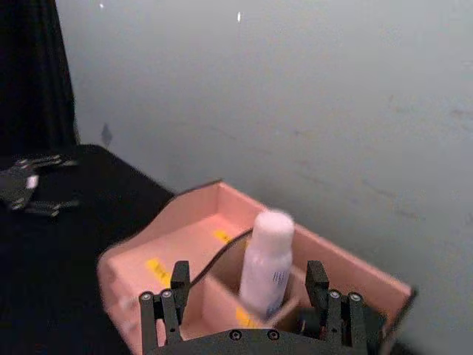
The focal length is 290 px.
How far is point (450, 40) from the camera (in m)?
0.268
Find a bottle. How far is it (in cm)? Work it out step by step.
Location: (266, 259)
Edges: (260, 313), (275, 210)
Size in the image = √((275 - 260)² + (313 - 210)²) = 104 px
True size ≈ 10.0 cm
Distance from the camera = focal length × true size / size in the image = 290 × 10.0 / 104 = 27.9 cm
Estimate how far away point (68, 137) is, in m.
0.968
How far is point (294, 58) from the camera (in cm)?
38.0
